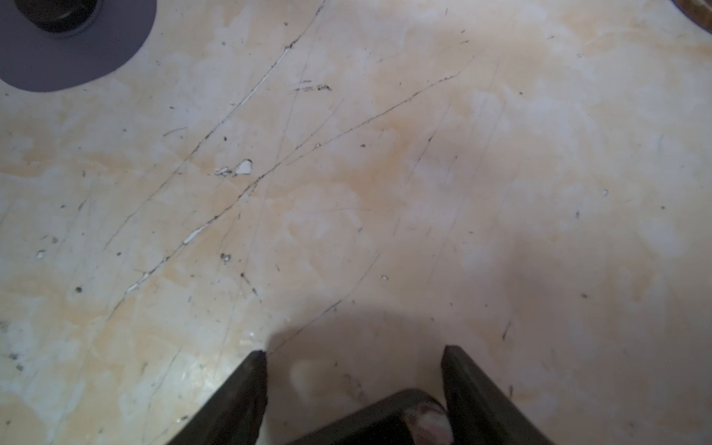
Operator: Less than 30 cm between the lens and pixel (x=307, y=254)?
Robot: Yes.
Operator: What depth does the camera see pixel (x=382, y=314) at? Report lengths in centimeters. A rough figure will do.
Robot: Maybe 10 cm.
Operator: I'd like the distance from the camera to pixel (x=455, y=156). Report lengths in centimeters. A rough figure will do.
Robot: Approximately 11 cm.
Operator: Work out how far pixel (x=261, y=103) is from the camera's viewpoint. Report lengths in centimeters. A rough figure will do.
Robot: Roughly 12 cm from the viewpoint.
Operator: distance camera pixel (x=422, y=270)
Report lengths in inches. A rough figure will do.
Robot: About 4 in from the camera.
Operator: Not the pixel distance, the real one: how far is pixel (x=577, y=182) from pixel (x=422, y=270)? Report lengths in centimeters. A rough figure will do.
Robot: 7 cm
